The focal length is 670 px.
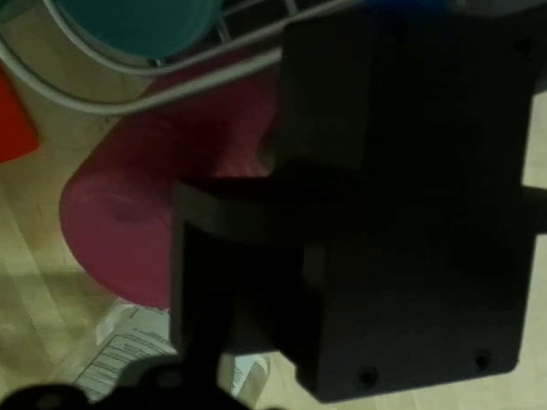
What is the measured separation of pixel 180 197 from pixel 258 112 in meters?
0.080

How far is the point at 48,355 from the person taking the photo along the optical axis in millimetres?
445

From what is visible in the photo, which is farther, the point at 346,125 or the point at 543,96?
the point at 543,96

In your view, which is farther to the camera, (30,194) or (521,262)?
(30,194)

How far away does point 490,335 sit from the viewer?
0.159 metres

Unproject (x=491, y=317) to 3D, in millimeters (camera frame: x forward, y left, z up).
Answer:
(158, -52, -27)

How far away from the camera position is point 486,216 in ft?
0.497

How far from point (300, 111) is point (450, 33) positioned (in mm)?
38

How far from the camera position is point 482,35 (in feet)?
0.475

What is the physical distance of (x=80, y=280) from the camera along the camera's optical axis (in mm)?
411

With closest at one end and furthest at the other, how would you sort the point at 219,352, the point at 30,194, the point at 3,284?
the point at 219,352, the point at 30,194, the point at 3,284

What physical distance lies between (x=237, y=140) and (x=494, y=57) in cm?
9.6

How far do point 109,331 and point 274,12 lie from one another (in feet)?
0.597

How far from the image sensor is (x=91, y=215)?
0.700 ft

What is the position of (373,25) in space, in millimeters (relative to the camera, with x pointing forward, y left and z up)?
(137, -20, 36)

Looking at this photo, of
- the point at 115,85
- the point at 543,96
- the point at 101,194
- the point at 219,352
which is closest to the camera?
the point at 219,352

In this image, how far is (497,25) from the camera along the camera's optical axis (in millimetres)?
146

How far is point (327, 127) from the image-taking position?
15.0cm

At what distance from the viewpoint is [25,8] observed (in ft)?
1.098

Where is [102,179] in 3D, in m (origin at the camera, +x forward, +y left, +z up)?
(0.213, 0.054, 0.008)

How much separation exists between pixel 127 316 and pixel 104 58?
0.482ft

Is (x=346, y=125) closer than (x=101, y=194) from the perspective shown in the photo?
Yes
